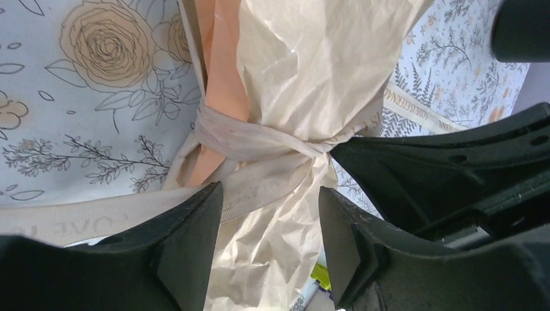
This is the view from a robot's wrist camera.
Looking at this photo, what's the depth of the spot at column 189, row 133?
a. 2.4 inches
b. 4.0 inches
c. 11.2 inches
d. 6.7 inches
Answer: d
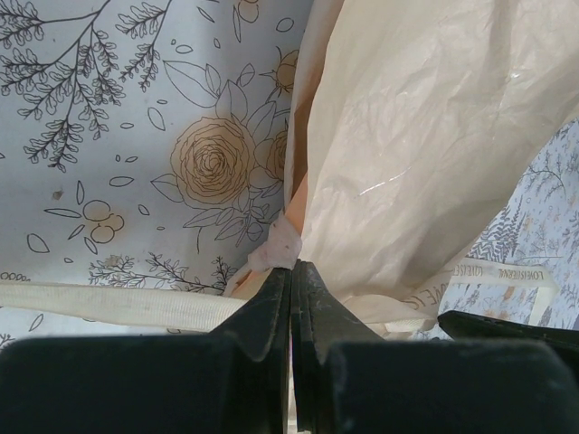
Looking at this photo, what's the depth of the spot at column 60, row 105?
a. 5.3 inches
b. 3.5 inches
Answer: a
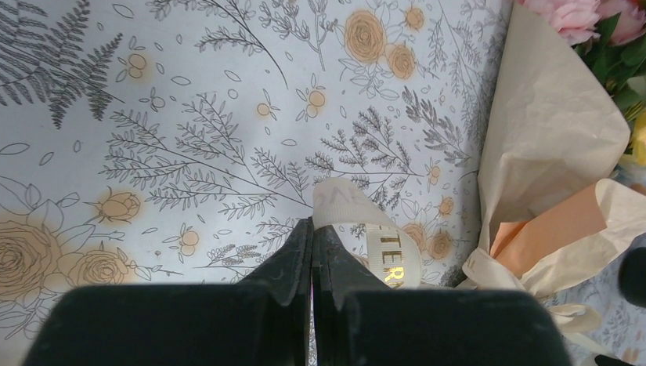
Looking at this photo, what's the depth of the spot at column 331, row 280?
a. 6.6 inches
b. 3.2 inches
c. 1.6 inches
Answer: b
